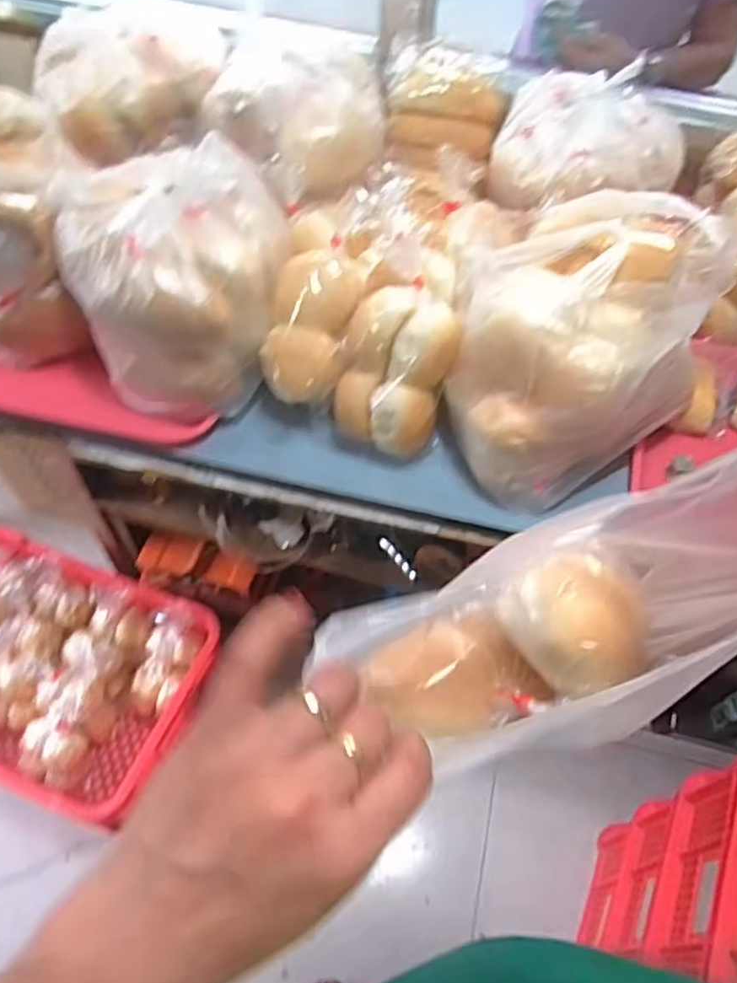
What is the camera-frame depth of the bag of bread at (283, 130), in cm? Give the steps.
Opposite edges: (202, 121), (385, 121)
Physical span across the line of sight: about 22.1 cm
Span in pixels = 385 - 202 = 183 px
Focal length: about 670 px
Depth = focal length * physical span / span in pixels = 670 * 22.1 / 183 = 80.9 cm
